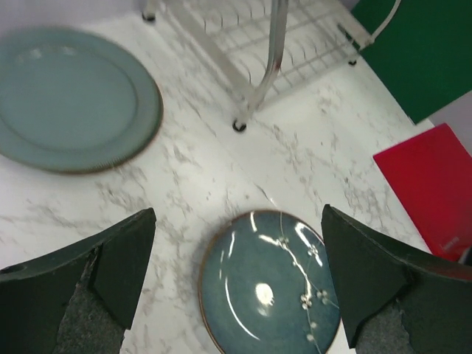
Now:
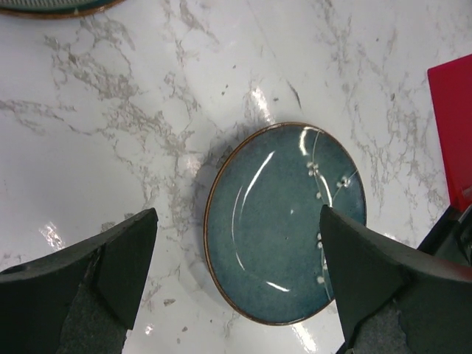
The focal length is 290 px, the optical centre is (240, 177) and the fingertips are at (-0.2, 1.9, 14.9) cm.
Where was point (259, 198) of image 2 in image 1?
[243, 270]
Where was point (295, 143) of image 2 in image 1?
[265, 224]
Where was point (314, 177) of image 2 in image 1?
[287, 249]
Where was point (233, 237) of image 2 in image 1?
[225, 301]
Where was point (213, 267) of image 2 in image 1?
[209, 324]
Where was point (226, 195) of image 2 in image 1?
[214, 267]
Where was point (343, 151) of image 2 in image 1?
[307, 226]
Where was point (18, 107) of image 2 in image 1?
[78, 224]
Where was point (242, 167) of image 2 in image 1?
[225, 245]
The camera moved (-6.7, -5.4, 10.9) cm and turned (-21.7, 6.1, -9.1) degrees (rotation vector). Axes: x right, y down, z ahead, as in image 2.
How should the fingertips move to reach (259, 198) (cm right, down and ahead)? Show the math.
In image 1: (243, 270)
Lens distortion: small
Without the rotation = (243, 270) rotated by (21.7, -6.1, 9.1) degrees = (207, 155)
Shift in x = 207 - 259 = -52 px
Pixels from centre = 207 - 240 = -33 px
Depth = (focal length * move right - pixels from centre * move ahead) / shift = (290 * (-6.7) - (-33) * 10.9) / (-52) = (-1943 - (-359.7)) / (-52) = -1583.3 / (-52) = 30.4 cm
Right of the camera = (x - centre x) * depth / focal length = (259 - 240) * 30.4 / 290 = 2.0 cm
Down from the camera = (y - centre y) * depth / focal length = (198 - 177) * 30.4 / 290 = 2.2 cm
From the fingertips = (right, down, depth) - fingertips = (2.0, 2.2, 30.4) - (-0.2, 1.9, 14.9) = (2.2, 0.3, 15.5) cm
Is that point where the fingertips would close? no
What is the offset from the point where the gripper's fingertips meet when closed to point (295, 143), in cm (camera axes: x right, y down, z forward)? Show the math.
In image 1: (265, 224)
Lens distortion: small
Without the rotation = (265, 224) rotated by (21.7, -6.1, 9.1) degrees = (235, 114)
Shift in x = 235 - 295 = -60 px
Pixels from centre = 235 - 240 = -5 px
Depth = (focal length * move right - pixels from centre * move ahead) / shift = (290 * (-6.7) - (-5) * 10.9) / (-60) = (-1943 - (-54.5)) / (-60) = -1888.5 / (-60) = 31.5 cm
Right of the camera = (x - centre x) * depth / focal length = (295 - 240) * 31.5 / 290 = 6.0 cm
Down from the camera = (y - centre y) * depth / focal length = (143 - 177) * 31.5 / 290 = -3.7 cm
From the fingertips = (right, down, depth) - fingertips = (6.0, -3.7, 31.5) - (-0.2, 1.9, 14.9) = (6.2, -5.6, 16.6) cm
Is that point where the fingertips would close? no
